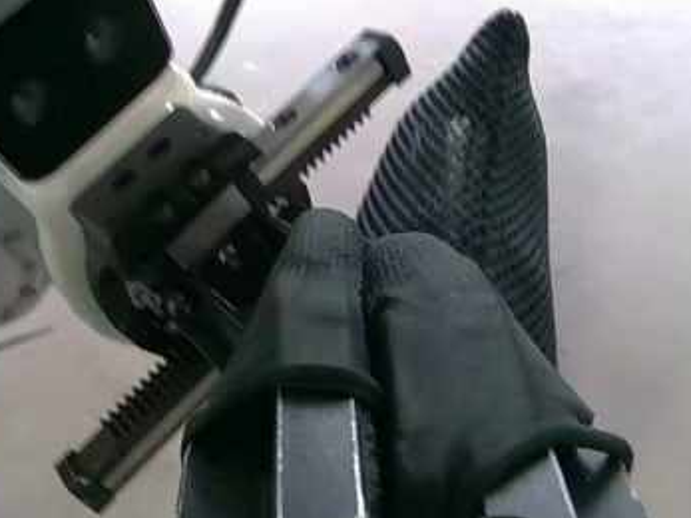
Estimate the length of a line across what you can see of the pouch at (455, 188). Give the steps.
True size: about 4.8 cm
Edge pixels: (366, 193), (547, 184)
Size in the image = sqrt((547 - 366)^2 + (193 - 184)^2) = 181 px
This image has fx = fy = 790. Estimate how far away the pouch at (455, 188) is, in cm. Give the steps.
Depth = focal length * true size / size in the image = 790 * 4.8 / 181 = 21.0 cm
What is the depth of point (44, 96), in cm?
14.5
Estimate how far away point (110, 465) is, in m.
0.164
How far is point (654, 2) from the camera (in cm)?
29.2
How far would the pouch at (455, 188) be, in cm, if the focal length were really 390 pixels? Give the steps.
Depth = focal length * true size / size in the image = 390 * 4.8 / 181 = 10.3 cm
